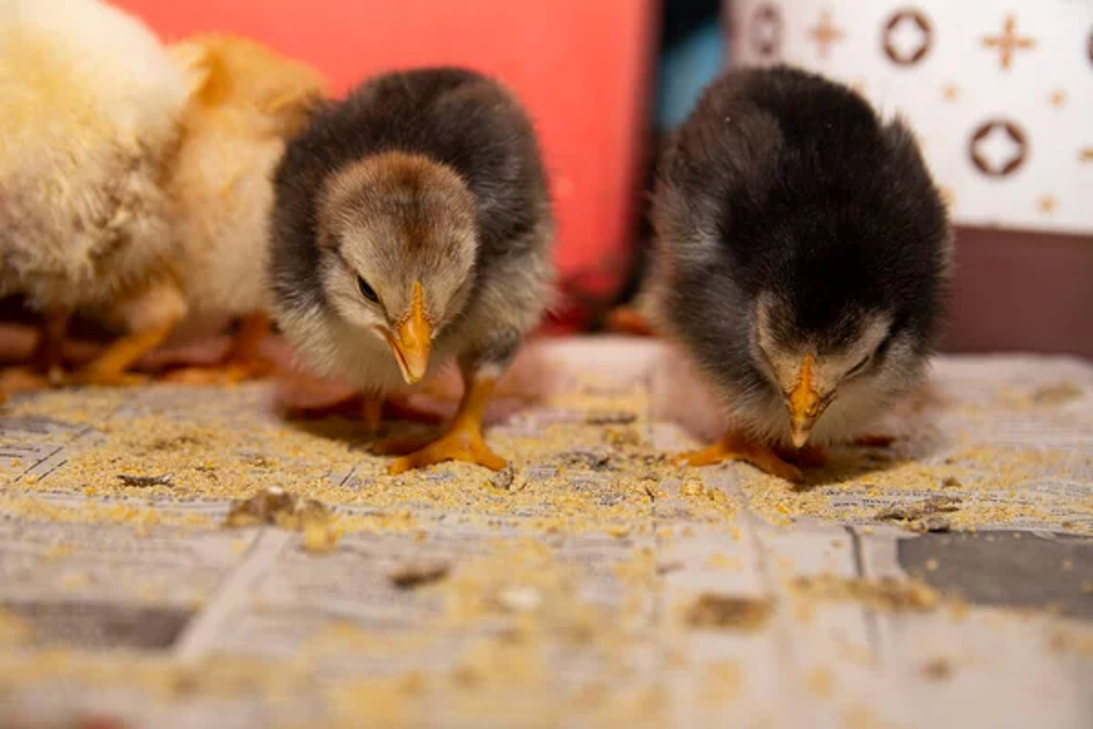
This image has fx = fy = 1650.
(1) In the real world, how wide is the gray chick at pixel 796,261?
(A) 5.4 cm
(B) 3.0 cm
(C) 10.0 cm
Solution: A
(2) Need depth of the gray chick at pixel 796,261 from the camera.
(A) 13.4 cm
(B) 19.6 cm
(C) 42.4 cm
(D) 28.8 cm
Solution: D
